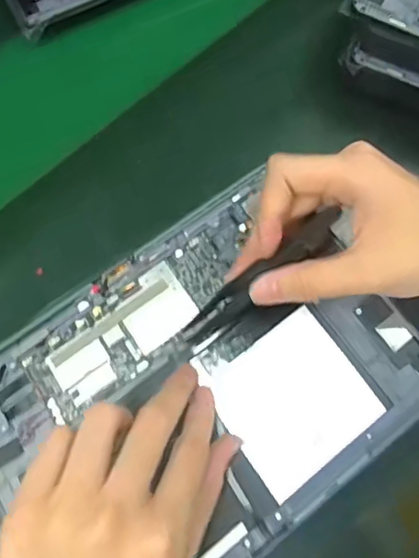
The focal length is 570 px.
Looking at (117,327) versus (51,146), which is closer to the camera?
(117,327)

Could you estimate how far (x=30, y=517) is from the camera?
0.817ft

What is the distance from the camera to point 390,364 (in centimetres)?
31.9

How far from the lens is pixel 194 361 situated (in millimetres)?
323

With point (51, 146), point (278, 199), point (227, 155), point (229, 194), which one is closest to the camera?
point (278, 199)

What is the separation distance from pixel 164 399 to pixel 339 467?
101 millimetres

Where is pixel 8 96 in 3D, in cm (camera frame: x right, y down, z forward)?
(-18.8, -17.2, 52.2)

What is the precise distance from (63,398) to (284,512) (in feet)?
0.422

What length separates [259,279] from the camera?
0.951 ft

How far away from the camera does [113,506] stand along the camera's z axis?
0.796 ft

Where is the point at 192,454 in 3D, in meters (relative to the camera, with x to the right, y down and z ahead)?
(-0.007, 0.079, 0.278)

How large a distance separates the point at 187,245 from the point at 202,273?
0.019 meters

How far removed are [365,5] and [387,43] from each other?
0.029 m

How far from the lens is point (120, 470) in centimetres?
25.3

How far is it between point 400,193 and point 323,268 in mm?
53

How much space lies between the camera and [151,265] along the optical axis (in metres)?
0.339

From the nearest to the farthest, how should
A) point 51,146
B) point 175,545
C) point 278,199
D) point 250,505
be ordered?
1. point 175,545
2. point 278,199
3. point 250,505
4. point 51,146

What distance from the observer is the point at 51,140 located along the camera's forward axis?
0.554 m

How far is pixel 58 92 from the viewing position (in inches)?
21.13

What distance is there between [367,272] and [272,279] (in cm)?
4.8

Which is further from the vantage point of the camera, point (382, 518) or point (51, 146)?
point (51, 146)

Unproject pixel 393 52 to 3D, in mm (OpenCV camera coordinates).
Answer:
(124, -151, 356)

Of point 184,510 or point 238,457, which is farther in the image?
point 238,457
